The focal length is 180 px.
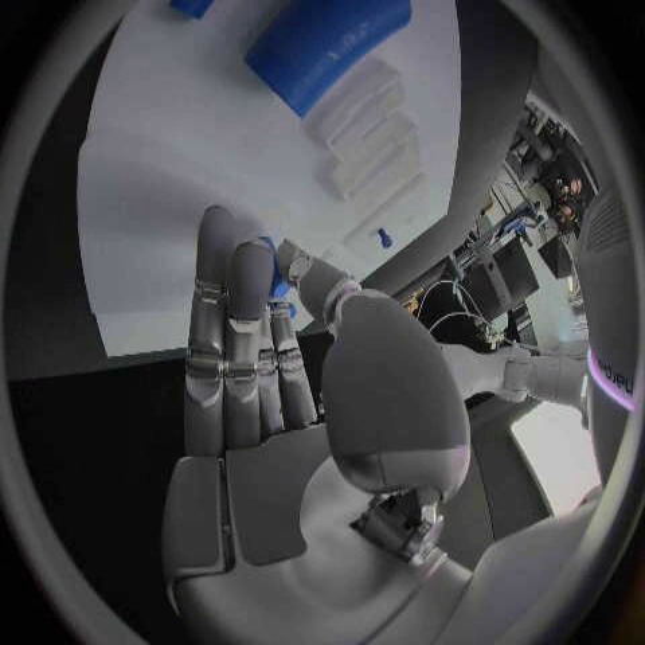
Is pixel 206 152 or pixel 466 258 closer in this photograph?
pixel 206 152

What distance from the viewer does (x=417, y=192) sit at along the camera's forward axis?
0.555ft

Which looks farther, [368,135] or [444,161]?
[444,161]

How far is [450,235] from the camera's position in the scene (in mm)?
391

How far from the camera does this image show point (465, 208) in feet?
0.904

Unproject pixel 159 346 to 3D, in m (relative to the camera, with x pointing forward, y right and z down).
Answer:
(0.166, -0.189, 0.023)

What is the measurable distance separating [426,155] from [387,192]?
5.1 centimetres

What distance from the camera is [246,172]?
86 mm

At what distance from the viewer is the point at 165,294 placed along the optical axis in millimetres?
122

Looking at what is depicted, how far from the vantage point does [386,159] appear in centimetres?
11.9

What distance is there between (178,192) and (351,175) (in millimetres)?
118

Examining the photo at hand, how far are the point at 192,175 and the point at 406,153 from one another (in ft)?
0.522

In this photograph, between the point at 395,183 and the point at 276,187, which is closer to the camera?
the point at 276,187

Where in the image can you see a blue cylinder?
(329, 46)

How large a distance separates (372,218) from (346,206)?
0.144 ft

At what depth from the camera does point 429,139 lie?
10.9cm

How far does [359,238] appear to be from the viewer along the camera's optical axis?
20.1 centimetres

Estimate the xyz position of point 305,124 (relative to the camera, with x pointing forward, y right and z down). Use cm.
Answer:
(7.8, -0.7, -8.9)
